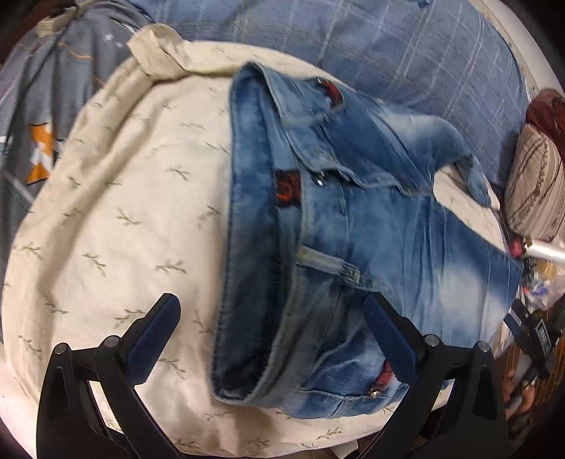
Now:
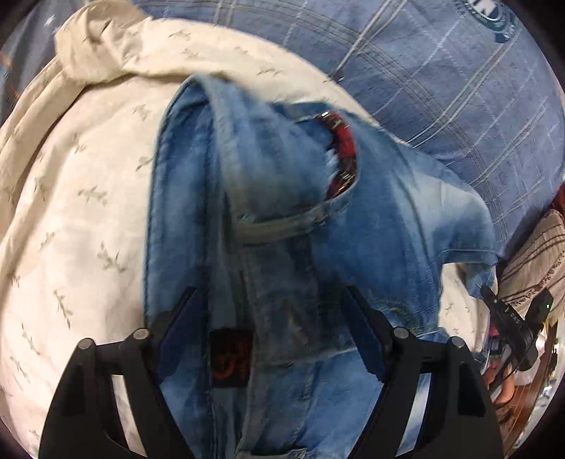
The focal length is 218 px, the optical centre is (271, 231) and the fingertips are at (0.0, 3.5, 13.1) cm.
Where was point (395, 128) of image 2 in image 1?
[370, 92]
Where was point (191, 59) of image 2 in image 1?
[232, 62]
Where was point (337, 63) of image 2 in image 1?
[317, 56]
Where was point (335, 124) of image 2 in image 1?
[327, 84]
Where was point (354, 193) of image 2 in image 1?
[344, 112]
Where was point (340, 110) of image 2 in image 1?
[328, 80]
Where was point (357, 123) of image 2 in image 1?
[340, 86]
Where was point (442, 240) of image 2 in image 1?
[425, 154]
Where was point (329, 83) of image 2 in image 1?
[316, 69]
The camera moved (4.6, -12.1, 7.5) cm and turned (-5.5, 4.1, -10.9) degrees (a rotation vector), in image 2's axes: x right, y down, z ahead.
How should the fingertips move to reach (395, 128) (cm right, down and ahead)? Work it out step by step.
Match in image 1: (370, 92)
Lens distortion: too large to triangulate
Depth by eye ≈ 23.8 cm
Right of the camera ≈ 16.9 cm
Down from the camera ≈ -14.0 cm
Offset = (right, down, depth) − fingertips = (16.9, -14.0, 23.8) − (0.0, 3.5, 13.1) = (16.9, -17.5, 10.7) cm
Between the fingers? no
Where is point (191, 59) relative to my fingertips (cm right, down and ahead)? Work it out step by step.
Match in image 1: (232, 62)
Lens distortion: too large to triangulate
Depth by eye ≈ 13.7 cm
Right of the camera ≈ -7.0 cm
Down from the camera ≈ -15.1 cm
Offset = (right, down, depth) − fingertips = (-7.0, -15.1, 13.7) − (0.0, 3.5, 13.1) = (-7.0, -18.6, 0.6) cm
Between the fingers? no
